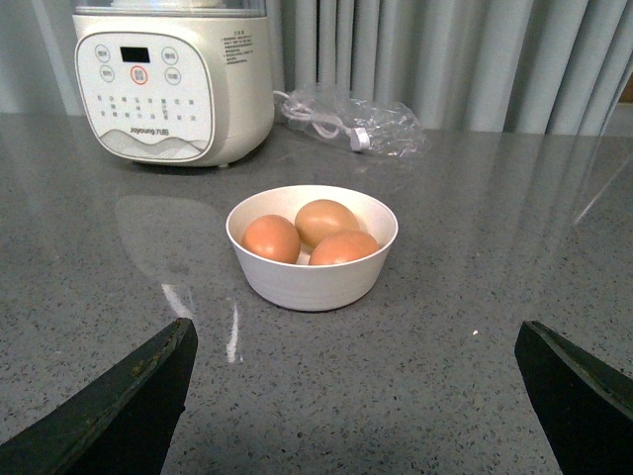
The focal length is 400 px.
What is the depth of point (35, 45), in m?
0.694
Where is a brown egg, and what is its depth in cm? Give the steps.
Position in the image: (271, 237)
Edges: (246, 228), (299, 246)
Span in the image = √((299 - 246)² + (246 - 228)²) = 56 px
Physical span ≈ 4.0 cm
Distance = focal length · physical span / span in the image = 400 · 4.0 / 56 = 28.6 cm
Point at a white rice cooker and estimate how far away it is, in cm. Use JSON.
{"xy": [174, 79], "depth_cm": 40.2}
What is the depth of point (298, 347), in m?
0.237
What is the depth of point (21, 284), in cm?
28.8
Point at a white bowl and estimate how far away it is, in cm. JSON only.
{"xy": [300, 286], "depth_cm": 24.0}
